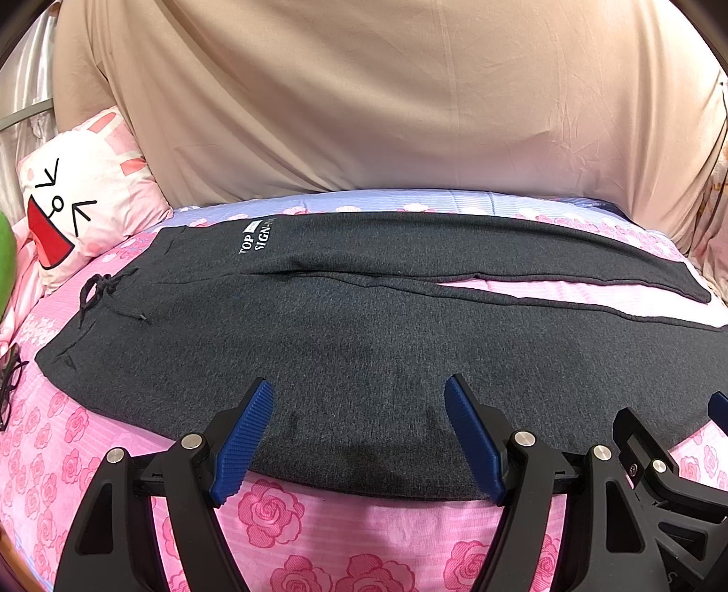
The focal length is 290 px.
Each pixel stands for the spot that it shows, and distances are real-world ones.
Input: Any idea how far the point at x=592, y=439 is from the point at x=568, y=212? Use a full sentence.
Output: As the crow flies, the point at x=592, y=439 to the point at x=568, y=212 is 0.41 m.
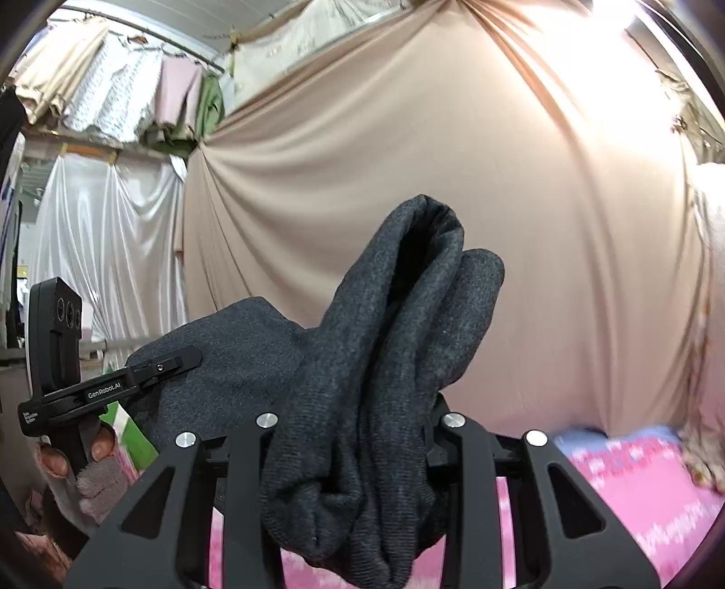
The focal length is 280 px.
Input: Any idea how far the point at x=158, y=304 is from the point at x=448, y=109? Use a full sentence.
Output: As the crow flies, the point at x=158, y=304 to the point at x=448, y=109 is 1.01 m.
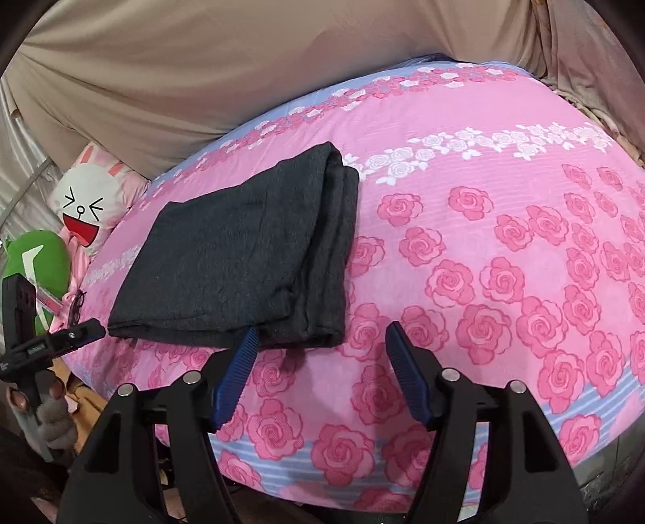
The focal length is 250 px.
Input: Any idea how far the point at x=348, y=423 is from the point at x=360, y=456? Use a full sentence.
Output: As the crow flies, the point at x=348, y=423 to the point at x=360, y=456 is 0.02 m.
